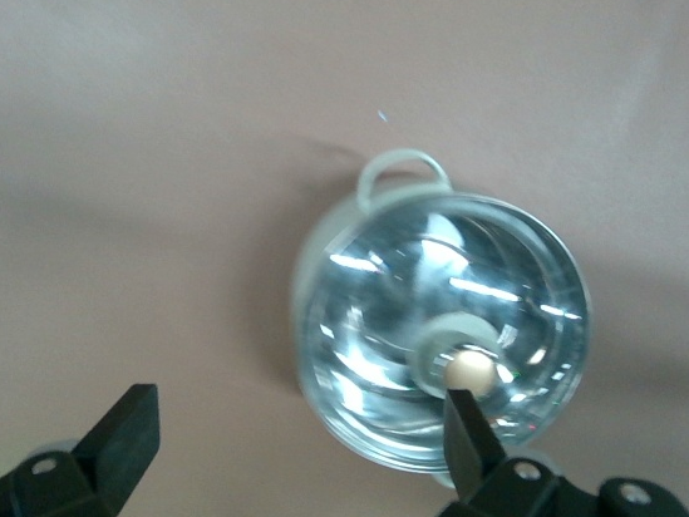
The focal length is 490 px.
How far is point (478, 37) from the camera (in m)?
0.48
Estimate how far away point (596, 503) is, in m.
0.10
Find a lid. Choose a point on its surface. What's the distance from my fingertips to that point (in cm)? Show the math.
Where the fingertips would meet: at (302, 413), depth ≈ 16.4 cm
Lid: at (404, 301), depth ≈ 49.8 cm
Ahead = object depth - fingertip depth = 49.8 - 16.4 = 33.4 cm
Right of the fingertips ≈ 8.4 cm
Down from the fingertips ≈ 1.1 cm
Total distance = √(ahead² + right² + down²) = √(33.4² + 8.4² + 1.1²) = 34.5 cm
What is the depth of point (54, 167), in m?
0.48
